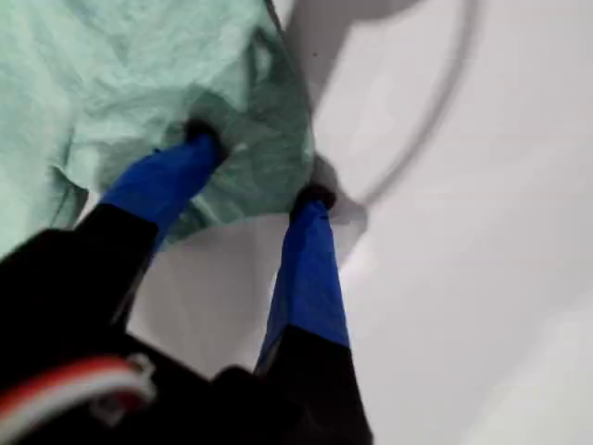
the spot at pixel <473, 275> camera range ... 20 cm
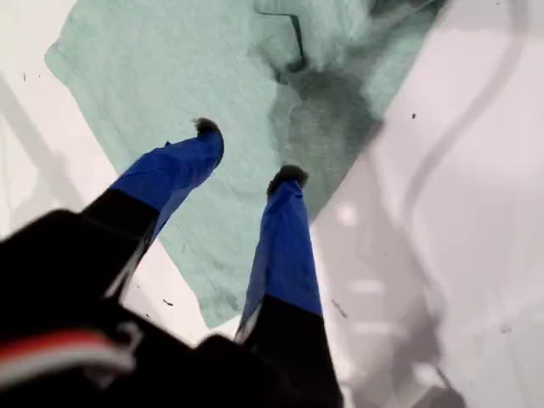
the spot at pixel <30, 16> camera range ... 36 cm
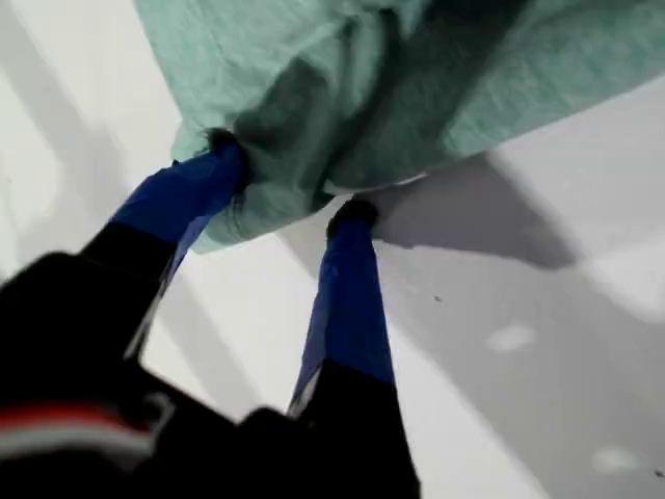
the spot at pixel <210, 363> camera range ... 24 cm
